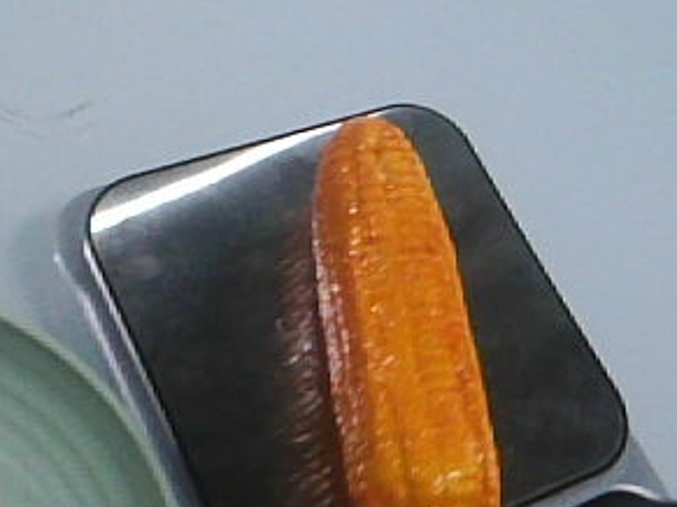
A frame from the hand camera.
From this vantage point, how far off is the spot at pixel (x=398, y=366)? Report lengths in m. about 0.299 meters
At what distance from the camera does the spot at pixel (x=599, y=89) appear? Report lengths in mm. about 475 millimeters
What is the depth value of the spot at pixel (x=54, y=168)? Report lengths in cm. about 39.0 centimeters
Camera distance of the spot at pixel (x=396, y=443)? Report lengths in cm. about 29.1 centimeters
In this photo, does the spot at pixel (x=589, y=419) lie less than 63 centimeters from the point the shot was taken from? yes
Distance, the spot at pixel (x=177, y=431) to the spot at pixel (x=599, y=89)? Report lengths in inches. about 9.8 inches
